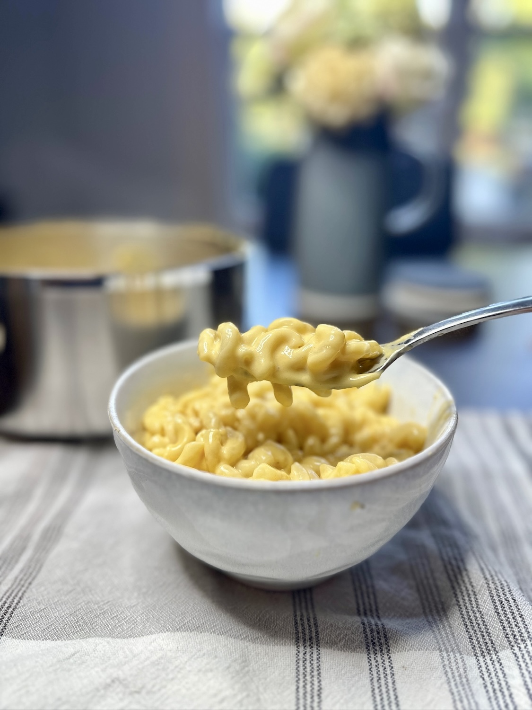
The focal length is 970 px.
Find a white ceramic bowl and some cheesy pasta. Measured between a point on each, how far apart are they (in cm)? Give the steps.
White ceramic bowl: pixel (279, 509), depth ≈ 37.4 cm
Cheesy pasta: pixel (279, 433), depth ≈ 45.8 cm
Offset across the image ≈ 2.3 cm
Depth offset = 45.8 − 37.4 = 8.4 cm
Straight-line distance = √(offset across the image² + depth offset²) = √(2.3² + 8.4²) = 8.7 cm
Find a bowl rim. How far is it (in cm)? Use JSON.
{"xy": [269, 483], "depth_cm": 37.2}
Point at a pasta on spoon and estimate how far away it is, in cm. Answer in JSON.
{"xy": [289, 358], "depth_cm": 42.0}
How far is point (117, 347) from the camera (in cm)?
54.1
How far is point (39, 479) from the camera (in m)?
0.519
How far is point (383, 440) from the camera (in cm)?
46.0
